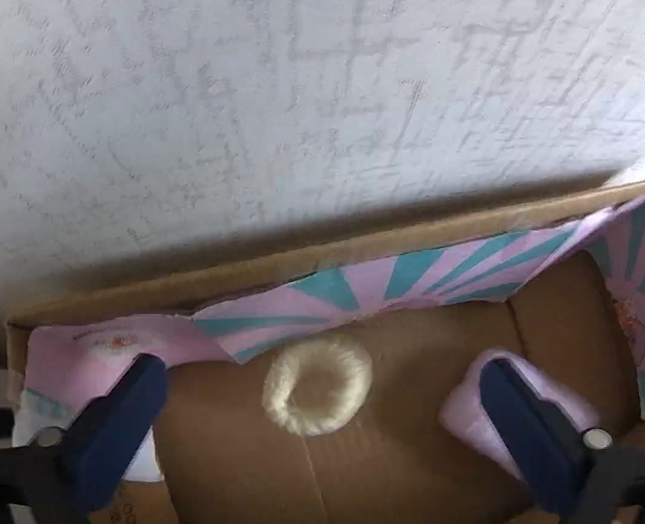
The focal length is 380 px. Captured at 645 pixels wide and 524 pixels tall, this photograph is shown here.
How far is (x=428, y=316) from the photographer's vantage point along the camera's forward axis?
0.635ft

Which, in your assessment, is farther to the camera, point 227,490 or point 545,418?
point 227,490

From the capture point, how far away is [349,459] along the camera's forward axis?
16.4 centimetres

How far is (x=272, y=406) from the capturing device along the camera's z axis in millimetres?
166

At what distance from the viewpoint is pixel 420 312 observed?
0.194 m

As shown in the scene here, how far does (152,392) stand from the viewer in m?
0.099

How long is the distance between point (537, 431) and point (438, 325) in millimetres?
120

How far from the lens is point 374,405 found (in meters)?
0.176

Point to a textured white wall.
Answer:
(325, 33)

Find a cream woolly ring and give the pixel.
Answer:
[319, 386]

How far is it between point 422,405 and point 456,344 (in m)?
0.038

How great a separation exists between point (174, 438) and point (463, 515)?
15.8 cm

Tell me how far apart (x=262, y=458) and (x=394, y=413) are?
0.228 feet

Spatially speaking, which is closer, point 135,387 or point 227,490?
point 135,387

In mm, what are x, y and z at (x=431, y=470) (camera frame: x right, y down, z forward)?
(57, 107, 165)

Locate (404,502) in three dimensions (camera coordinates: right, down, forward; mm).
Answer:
(42, 122, 158)

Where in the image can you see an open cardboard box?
(327, 251)

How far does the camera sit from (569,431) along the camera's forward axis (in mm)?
68

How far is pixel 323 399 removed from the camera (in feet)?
0.548
